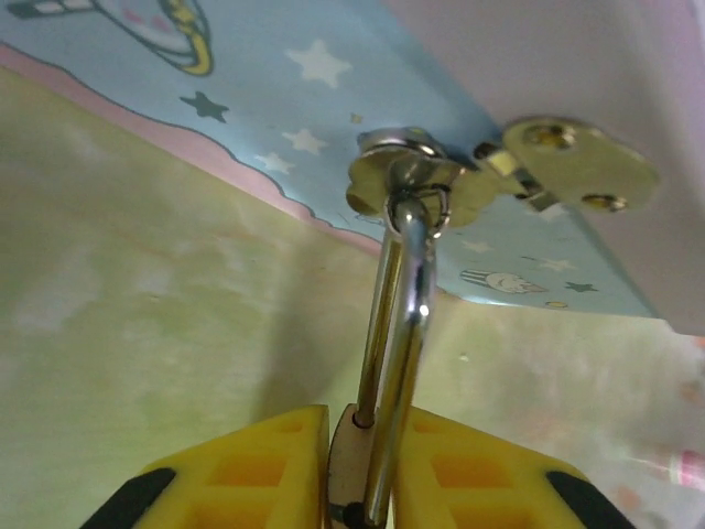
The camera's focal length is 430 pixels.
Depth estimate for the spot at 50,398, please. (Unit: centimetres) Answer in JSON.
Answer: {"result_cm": 6.8}
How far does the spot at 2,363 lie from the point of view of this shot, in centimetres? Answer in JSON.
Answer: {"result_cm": 6.4}
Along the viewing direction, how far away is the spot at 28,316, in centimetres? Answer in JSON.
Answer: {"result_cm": 6.6}
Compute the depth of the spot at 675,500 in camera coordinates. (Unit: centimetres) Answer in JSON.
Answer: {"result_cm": 35.7}
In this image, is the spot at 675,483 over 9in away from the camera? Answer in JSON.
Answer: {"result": true}
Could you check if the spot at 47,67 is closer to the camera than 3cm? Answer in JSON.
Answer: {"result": false}
